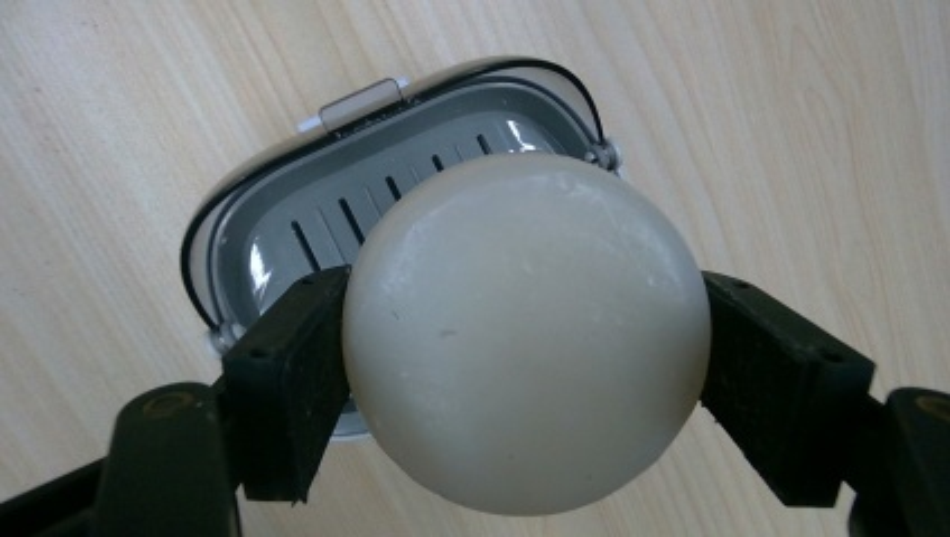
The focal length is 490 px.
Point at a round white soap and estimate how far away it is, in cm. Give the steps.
Location: (525, 316)
Edge pixels: (343, 334), (709, 334)
Apparent size = 709 − 343 = 366 px
Physical size ≈ 6.2 cm
Distance = focal length × physical size / apparent size = 490 × 6.2 / 366 = 8.3 cm
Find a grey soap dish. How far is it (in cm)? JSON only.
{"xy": [285, 220], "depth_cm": 14.4}
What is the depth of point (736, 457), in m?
0.230
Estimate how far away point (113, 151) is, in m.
0.165
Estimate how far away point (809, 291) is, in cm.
22.6
